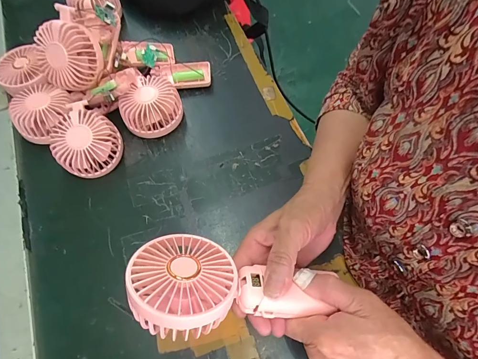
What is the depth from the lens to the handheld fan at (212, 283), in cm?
25.5
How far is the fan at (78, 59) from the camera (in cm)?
44.3
